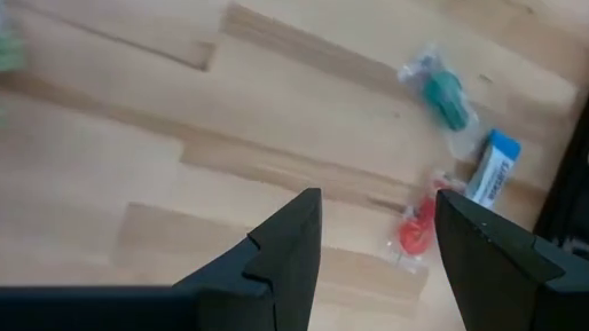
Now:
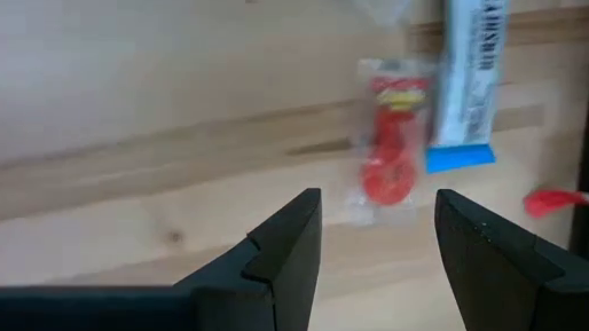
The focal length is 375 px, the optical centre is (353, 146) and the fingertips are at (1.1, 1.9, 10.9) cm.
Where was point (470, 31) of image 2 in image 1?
[491, 176]
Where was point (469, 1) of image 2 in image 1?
[495, 162]
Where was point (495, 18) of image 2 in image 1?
[503, 176]
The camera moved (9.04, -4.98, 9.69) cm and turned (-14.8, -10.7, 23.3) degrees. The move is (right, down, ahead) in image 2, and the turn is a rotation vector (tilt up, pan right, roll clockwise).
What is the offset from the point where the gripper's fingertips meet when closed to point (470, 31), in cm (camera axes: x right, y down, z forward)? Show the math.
In image 1: (491, 176)
Lens distortion: small
With the camera's turn undone = (491, 176) rotated by (14.8, 10.7, -23.3) degrees = (562, -2)
Parallax in x = 562 - 470 = 92 px
Pixels from centre = 562 - 353 = 209 px
Depth = (focal length * move right - pixels from centre * move ahead) / parallax = (375 * 9.04 - 209 * 9.69) / 92 = (3390 - 2025.21) / 92 = 1364.79 / 92 = 14.8 cm
Right of the camera = (x - centre x) * depth / focal length = (470 - 353) * 14.8 / 375 = 4.6 cm
Down from the camera = (y - centre y) * depth / focal length = (31 - 146) * 14.8 / 375 = -4.5 cm
From the fingertips = (right, down, depth) - fingertips = (4.6, -4.5, 14.8) - (1.1, 1.9, 10.9) = (3.5, -6.4, 3.9) cm
Would the fingertips close on that exact spot? no
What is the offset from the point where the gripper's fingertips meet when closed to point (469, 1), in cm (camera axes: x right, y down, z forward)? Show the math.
In image 1: (495, 162)
Lens distortion: small
With the camera's turn undone = (495, 162) rotated by (14.8, 10.7, -23.3) degrees = (562, -19)
Parallax in x = 562 - 469 = 93 px
Pixels from centre = 562 - 353 = 209 px
Depth = (focal length * move right - pixels from centre * move ahead) / parallax = (375 * 9.04 - 209 * 9.69) / 93 = (3390 - 2025.21) / 93 = 1364.79 / 93 = 14.7 cm
Right of the camera = (x - centre x) * depth / focal length = (469 - 353) * 14.7 / 375 = 4.5 cm
Down from the camera = (y - centre y) * depth / focal length = (1 - 146) * 14.7 / 375 = -5.7 cm
From the fingertips = (right, down, depth) - fingertips = (4.5, -5.7, 14.7) - (1.1, 1.9, 10.9) = (3.4, -7.6, 3.8) cm
Would the fingertips close on that exact spot? no
